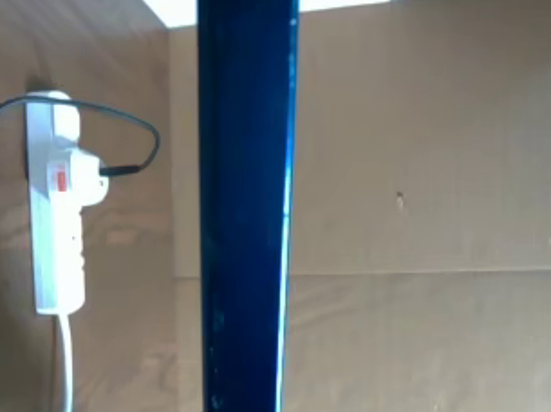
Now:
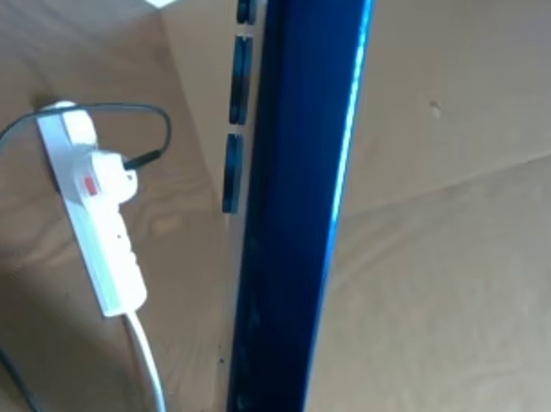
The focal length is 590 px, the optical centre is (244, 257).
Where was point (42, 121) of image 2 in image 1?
[31, 106]
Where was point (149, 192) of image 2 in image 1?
[112, 201]
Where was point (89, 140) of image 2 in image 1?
[72, 135]
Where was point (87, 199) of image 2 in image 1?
[54, 193]
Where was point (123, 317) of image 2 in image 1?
[55, 317]
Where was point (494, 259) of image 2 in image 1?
[417, 353]
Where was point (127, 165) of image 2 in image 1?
[102, 171]
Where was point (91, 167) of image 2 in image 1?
[67, 162]
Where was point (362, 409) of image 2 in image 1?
out of view
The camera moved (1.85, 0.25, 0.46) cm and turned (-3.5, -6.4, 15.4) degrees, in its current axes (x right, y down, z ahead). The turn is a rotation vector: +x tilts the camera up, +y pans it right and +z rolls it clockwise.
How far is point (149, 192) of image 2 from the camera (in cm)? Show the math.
In image 1: (112, 201)
Lens distortion: small
With the camera's turn undone = (112, 201) rotated by (3.5, 6.4, -15.4) degrees = (164, 194)
Shift in x = 164 - 149 = 15 px
Pixels from centre = 164 - 244 = -80 px
Depth = (focal length * move right - pixels from centre * move ahead) / shift = (590 * 1.85 - (-80) * 0.46) / 15 = (1091.5 - (-36.8)) / 15 = 1128.3 / 15 = 75.2 cm
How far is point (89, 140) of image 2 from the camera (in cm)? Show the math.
In image 1: (72, 135)
Lens distortion: small
With the camera's turn undone = (72, 135) rotated by (3.5, 6.4, -15.4) degrees = (109, 142)
Shift in x = 109 - 89 = 20 px
Pixels from centre = 109 - 244 = -135 px
Depth = (focal length * move right - pixels from centre * move ahead) / shift = (590 * 1.85 - (-135) * 0.46) / 20 = (1091.5 - (-62.1)) / 20 = 1153.6 / 20 = 57.7 cm
